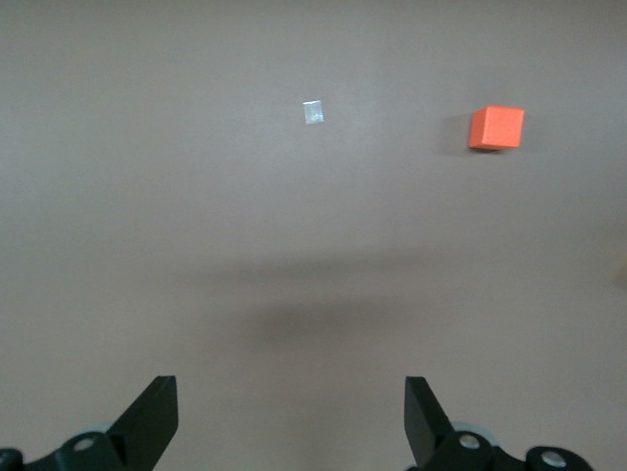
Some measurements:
Q1. If I'm looking through this camera, how far away is point (170, 97)?
[a] 12.5 in
[b] 21.1 in
A1. b

Q2. How far away from the viewer does point (322, 448) sit?
[a] 5.1 in
[b] 24.2 in
[c] 11.1 in
A2. b

Q3. How far is point (536, 305) from me, looking through this camera?
[a] 11.4 in
[b] 22.7 in
A3. b

Q4. Give the depth of point (113, 201) relative to the camera.
[a] 12.3 in
[b] 6.9 in
[c] 39.1 in
[d] 21.9 in
A4. d

Q5. Does the gap between the lens and point (568, 445) exceed 20 in?
[a] Yes
[b] No
A5. a

